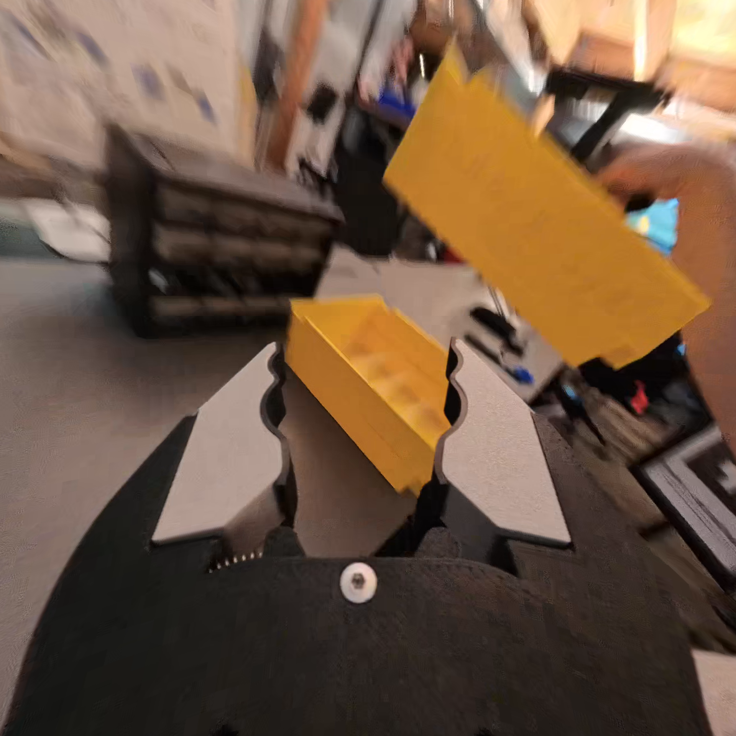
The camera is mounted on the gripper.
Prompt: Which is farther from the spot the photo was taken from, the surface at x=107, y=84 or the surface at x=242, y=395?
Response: surface at x=107, y=84

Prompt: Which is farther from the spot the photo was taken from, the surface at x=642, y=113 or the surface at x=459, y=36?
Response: surface at x=459, y=36

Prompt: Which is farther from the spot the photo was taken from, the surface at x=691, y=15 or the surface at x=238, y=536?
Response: surface at x=691, y=15

